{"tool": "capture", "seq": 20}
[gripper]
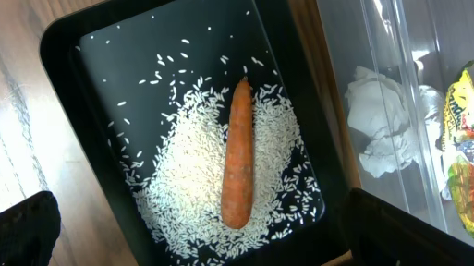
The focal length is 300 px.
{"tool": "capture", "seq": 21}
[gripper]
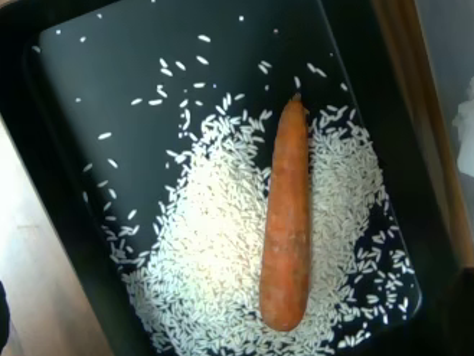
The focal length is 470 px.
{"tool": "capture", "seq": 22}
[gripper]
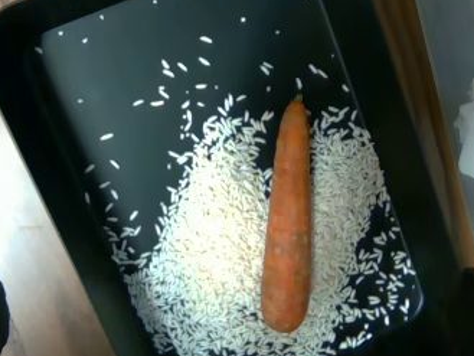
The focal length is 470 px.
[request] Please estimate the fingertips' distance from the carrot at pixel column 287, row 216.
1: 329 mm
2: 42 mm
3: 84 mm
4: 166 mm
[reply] 4
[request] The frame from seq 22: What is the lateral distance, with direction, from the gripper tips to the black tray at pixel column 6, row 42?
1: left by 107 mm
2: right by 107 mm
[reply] 1
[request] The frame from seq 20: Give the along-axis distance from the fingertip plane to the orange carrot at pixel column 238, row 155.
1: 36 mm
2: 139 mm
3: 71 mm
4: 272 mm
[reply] 2
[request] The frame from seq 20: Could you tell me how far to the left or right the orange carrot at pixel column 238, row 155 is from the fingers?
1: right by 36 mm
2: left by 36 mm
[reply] 1
